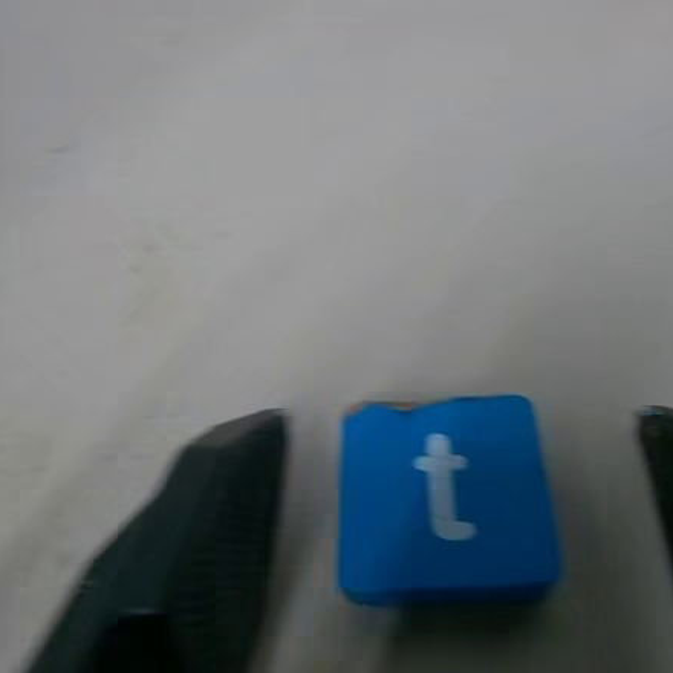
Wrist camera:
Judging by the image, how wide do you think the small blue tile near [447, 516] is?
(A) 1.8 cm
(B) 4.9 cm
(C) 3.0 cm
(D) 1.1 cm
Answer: C
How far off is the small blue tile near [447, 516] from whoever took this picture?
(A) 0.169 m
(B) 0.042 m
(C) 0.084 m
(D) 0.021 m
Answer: C
